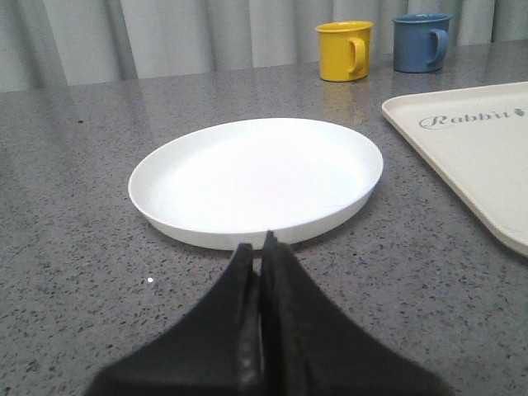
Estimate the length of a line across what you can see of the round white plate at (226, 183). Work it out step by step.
Real span: about 17.0 cm
Opposite edges: (134, 204), (382, 162)
Span in the image = sqrt((382 - 134)^2 + (204 - 162)^2) = 252 px
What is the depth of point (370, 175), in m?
0.281
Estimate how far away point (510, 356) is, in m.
0.162
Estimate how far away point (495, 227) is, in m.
0.220
